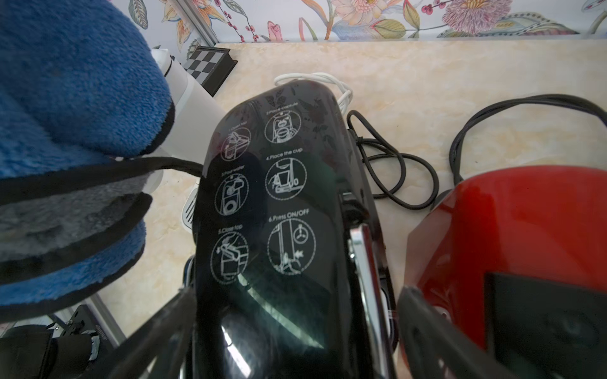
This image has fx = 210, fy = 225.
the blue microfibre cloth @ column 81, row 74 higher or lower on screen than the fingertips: Higher
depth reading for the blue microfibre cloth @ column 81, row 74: 3.1 in
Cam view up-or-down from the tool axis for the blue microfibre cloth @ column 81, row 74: Up
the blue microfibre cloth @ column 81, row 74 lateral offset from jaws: Left: 3.2 in
